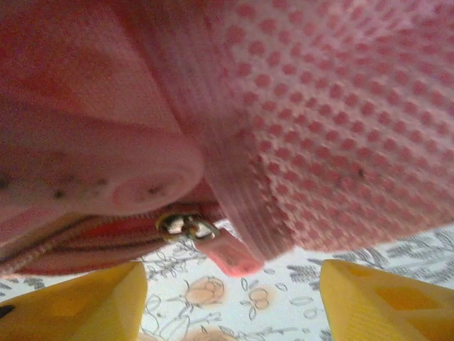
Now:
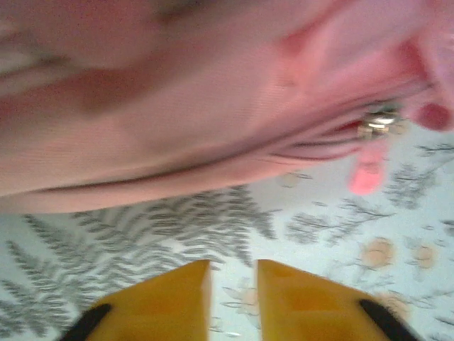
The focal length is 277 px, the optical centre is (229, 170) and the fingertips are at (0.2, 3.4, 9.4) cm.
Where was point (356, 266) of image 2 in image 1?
[181, 302]
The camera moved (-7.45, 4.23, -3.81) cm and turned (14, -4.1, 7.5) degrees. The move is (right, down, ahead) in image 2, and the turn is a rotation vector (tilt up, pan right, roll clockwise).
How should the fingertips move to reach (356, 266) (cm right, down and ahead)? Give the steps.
In image 1: (181, 302)
Lens distortion: small
Without the rotation = (181, 302) rotated by (-14, 4.1, -7.5) degrees = (220, 401)
Parallax in x = 220 - 356 = -136 px
Pixels from centre = 220 - 229 = -9 px
Depth = (focal length × move right - pixels from centre × move ahead) / parallax = (277 × (-7.45) - (-9) × (-3.81)) / (-136) = (-2063.65 - 34.29) / (-136) = -2097.94 / (-136) = 15.4 cm
Right of the camera = (x - centre x) × depth / focal length = (356 - 229) × 15.4 / 277 = 7.1 cm
Down from the camera = (y - centre y) × depth / focal length = (266 - 170) × 15.4 / 277 = 5.3 cm
From the fingertips = (right, down, depth) - fingertips = (7.1, 5.3, 15.4) - (0.2, 3.4, 9.4) = (6.9, 1.9, 6.0) cm
Is that point where the fingertips would close? no
